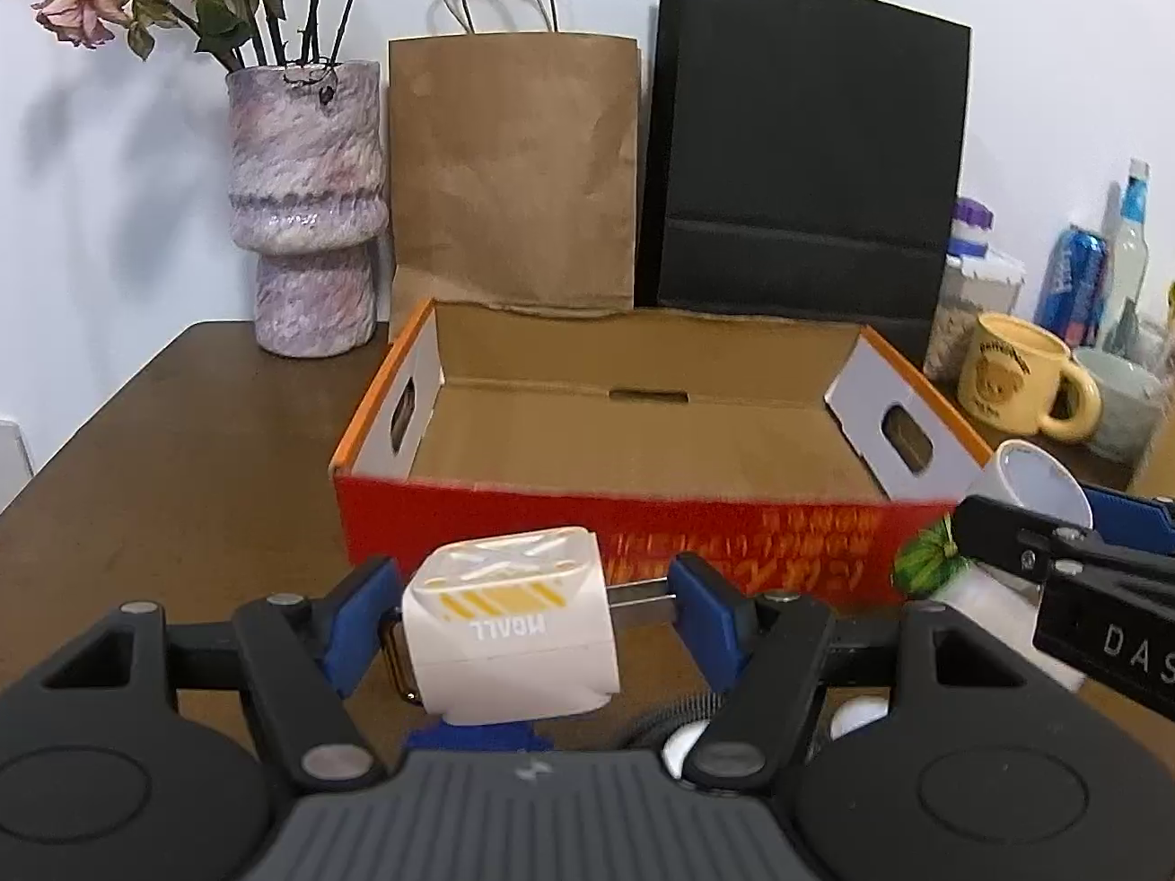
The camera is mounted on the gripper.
### Suppose a robot must pull the tape, not push it, so it ends up further off-centre in the image. Which side of the tape should the gripper hold, left or right?
right

### Should the camera pan right to bring the black paper bag at (810,162) to the centre of the shot?
yes

